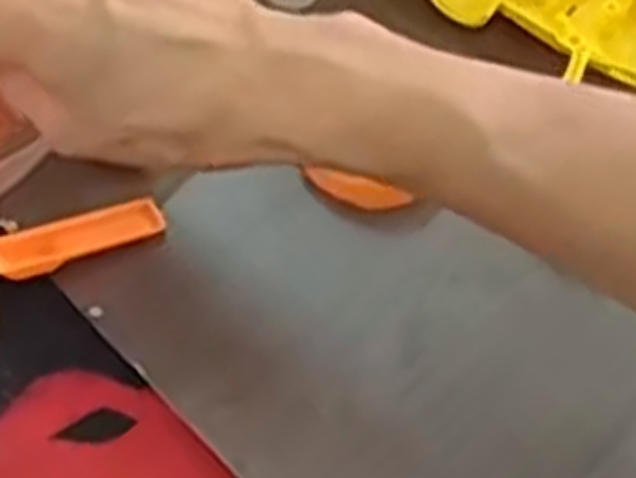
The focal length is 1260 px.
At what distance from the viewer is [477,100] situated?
1.094ft

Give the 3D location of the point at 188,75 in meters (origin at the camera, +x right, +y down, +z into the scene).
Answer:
(-0.036, -0.046, 0.350)

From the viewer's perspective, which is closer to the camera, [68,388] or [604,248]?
[604,248]

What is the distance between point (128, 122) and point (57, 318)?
95 mm

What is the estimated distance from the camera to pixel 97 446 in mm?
406

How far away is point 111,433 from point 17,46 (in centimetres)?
12.9

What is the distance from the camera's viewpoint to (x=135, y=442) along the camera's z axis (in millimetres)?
407

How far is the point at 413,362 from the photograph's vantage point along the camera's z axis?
41.8 cm

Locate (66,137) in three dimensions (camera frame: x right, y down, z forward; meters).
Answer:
(-0.074, -0.030, 0.369)

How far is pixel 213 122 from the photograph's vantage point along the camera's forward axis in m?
0.351

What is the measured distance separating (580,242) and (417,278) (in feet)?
0.322

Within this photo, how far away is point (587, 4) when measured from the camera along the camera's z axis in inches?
19.56

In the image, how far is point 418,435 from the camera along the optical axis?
411mm

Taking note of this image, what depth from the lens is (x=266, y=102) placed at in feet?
1.135

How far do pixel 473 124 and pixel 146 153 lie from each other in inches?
3.70

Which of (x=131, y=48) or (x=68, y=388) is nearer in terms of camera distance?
(x=131, y=48)

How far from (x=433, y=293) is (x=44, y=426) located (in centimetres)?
13.4

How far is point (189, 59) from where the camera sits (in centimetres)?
35.0

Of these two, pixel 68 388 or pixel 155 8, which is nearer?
pixel 155 8

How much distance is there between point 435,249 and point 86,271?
12.1cm

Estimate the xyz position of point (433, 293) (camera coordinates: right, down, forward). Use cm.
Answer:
(3.9, 1.8, 42.4)
